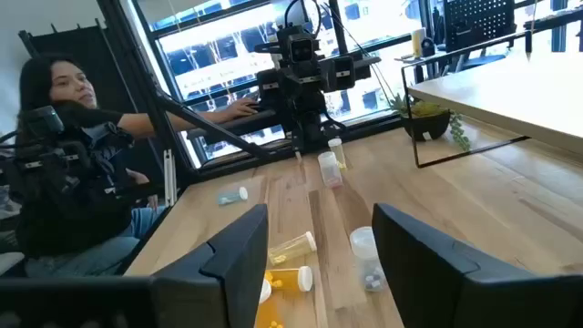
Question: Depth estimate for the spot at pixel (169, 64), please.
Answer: approx. 3.165 m

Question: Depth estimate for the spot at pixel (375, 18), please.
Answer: approx. 2.956 m

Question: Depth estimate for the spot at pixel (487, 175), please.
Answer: approx. 0.438 m

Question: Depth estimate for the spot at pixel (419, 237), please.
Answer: approx. 0.077 m

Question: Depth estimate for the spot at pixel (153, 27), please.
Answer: approx. 3.025 m

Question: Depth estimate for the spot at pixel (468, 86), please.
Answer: approx. 0.385 m

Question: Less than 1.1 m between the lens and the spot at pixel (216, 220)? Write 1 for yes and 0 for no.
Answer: 1

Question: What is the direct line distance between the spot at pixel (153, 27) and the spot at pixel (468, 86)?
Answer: approx. 3.410 m

